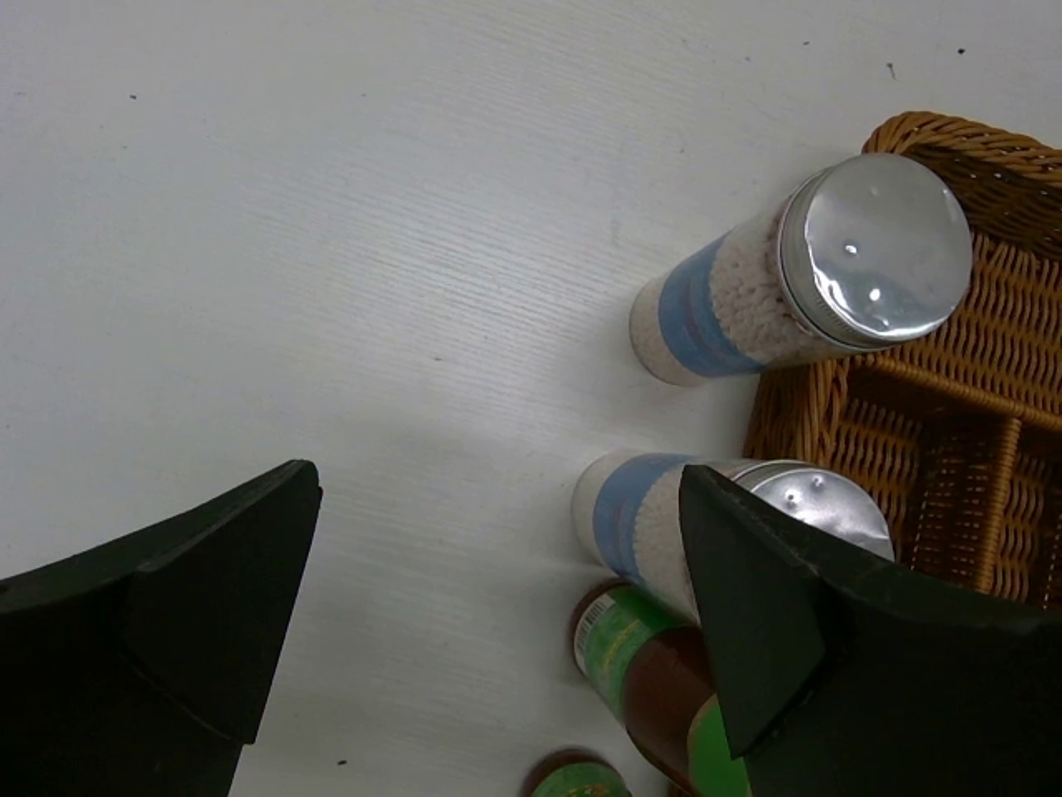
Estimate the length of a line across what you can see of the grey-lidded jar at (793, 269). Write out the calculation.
Real span ≈ 5.1 cm
Edge pixels: (765, 213), (836, 355)
Span in the image = sqrt((836 - 765)^2 + (355 - 213)^2) = 159 px
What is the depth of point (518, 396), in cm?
31.9
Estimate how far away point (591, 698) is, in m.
0.32
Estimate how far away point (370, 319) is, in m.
0.31
